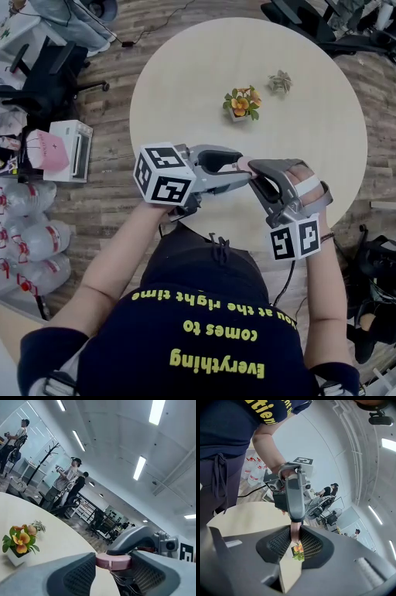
- Roughly how much farther back than the spot at pixel x=154, y=452 is the spot at pixel x=146, y=498? Roughly is fine. Tell me briefly.
- Something like 5 ft.
- Report the point-to-point distance between the pink case @ x=113, y=561 and the spot at pixel x=90, y=528. Roughly is fine. Tell me briefly.
- roughly 12 ft
- How long would a straight line from the spot at pixel x=154, y=452 to the spot at pixel x=166, y=471 be? Roughly is fine. Tell me briefly.
- Around 3 ft, point to point.
- From the camera's viewpoint, is the pink case @ x=113, y=561 closer in than the spot at pixel x=90, y=528?
- Yep.
